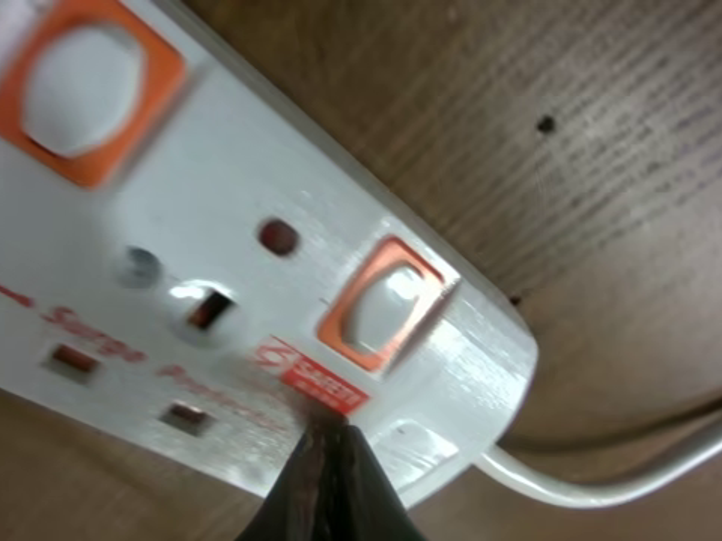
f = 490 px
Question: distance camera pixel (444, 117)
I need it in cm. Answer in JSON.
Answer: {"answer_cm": 9.3}

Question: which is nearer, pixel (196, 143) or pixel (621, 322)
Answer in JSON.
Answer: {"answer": "pixel (196, 143)"}

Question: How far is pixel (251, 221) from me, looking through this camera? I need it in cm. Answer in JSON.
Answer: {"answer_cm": 7.0}

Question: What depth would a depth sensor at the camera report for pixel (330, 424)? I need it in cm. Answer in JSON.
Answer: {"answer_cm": 9.2}

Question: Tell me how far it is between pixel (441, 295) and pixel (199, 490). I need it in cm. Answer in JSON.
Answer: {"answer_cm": 10.0}

